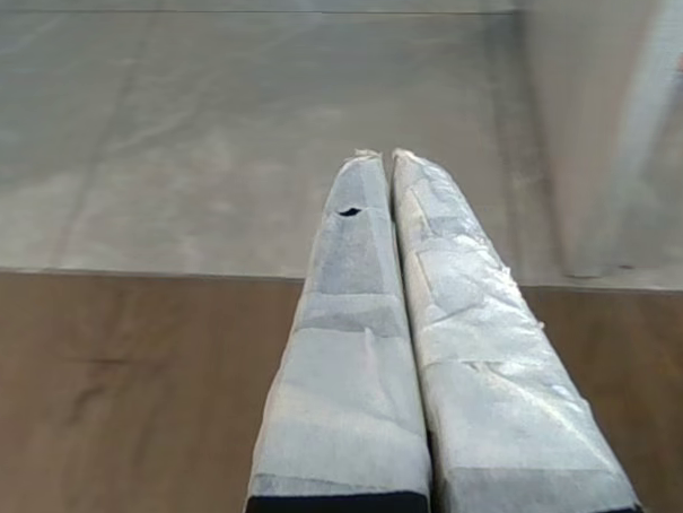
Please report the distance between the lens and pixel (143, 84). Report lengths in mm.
1226mm
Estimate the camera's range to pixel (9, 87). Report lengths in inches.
48.1in
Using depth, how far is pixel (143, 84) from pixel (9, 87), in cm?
23.0cm
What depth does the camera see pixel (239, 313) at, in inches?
36.5in
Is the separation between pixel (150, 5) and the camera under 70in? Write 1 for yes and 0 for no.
1
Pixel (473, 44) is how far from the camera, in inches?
50.4in
